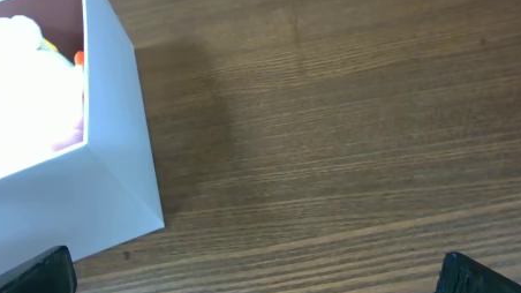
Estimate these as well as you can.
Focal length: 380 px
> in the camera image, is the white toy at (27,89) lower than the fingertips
No
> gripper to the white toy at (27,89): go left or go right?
Left
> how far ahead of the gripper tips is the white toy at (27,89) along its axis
13.9cm
